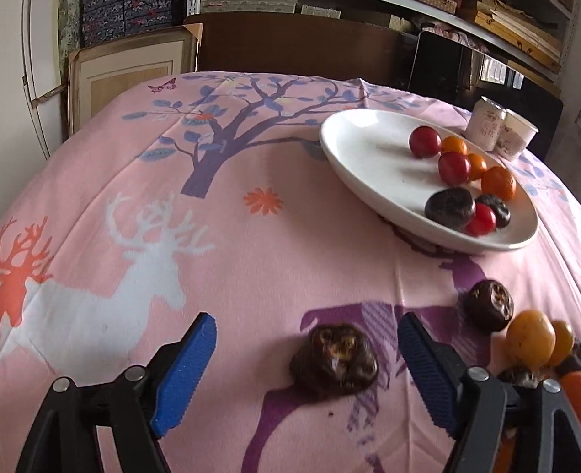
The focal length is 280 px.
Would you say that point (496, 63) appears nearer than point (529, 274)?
No

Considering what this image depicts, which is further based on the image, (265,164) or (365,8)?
(365,8)

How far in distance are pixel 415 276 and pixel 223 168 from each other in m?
0.194

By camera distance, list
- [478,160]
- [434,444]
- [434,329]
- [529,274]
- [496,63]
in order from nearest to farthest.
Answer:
[434,444] → [434,329] → [529,274] → [478,160] → [496,63]

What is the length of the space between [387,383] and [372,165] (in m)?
0.214

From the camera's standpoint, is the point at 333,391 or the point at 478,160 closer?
the point at 333,391

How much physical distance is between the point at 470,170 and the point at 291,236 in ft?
0.671

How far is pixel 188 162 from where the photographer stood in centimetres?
26.2

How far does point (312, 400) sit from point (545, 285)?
257 mm

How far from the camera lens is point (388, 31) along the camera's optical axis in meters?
0.873

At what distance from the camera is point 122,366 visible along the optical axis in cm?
12.4

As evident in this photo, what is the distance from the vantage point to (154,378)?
0.070 meters

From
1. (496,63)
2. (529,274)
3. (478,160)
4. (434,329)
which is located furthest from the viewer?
(496,63)

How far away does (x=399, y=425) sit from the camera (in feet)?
0.384

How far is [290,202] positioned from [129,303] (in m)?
0.147

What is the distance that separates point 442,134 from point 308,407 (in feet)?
1.242

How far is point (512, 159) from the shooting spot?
15.32 inches

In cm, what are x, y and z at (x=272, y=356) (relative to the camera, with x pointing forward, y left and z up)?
(14.3, 1.0, -6.5)

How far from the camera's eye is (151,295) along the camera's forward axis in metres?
0.159

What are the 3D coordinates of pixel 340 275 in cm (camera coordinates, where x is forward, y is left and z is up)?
(18.5, -3.3, -2.6)

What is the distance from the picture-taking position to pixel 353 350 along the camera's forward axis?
128 millimetres

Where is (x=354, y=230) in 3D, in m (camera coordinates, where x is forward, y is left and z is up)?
(0.216, -0.050, 0.005)

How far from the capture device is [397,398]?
0.129 metres
